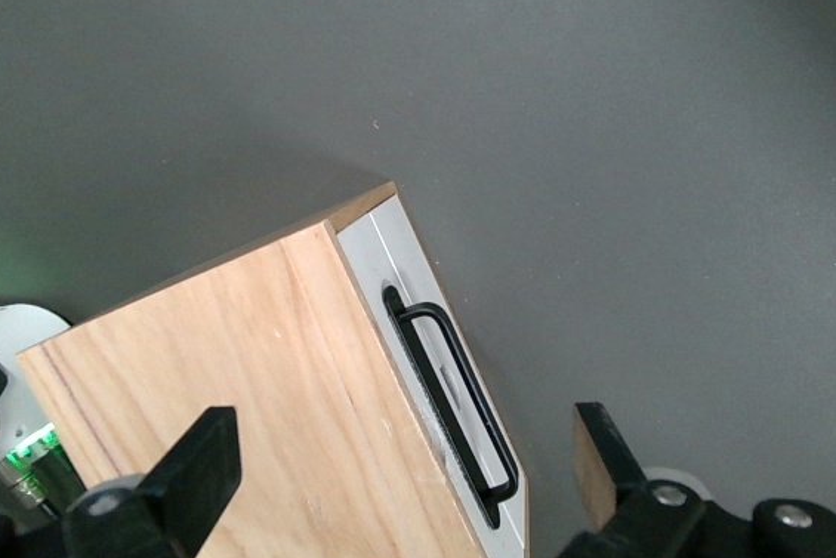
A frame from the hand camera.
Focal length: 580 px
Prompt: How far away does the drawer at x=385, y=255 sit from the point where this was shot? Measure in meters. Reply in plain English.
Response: The drawer at x=385, y=255 appears at a camera distance of 0.450 m.

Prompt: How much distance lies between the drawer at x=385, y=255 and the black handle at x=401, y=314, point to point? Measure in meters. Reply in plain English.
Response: The 3D distance between the drawer at x=385, y=255 and the black handle at x=401, y=314 comes to 0.058 m.

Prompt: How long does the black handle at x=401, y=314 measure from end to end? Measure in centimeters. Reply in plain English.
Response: The estimated length of the black handle at x=401, y=314 is 16.3 cm.

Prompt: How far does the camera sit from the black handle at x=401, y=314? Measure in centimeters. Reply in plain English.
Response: Measured from the camera, the black handle at x=401, y=314 is 41.1 cm away.

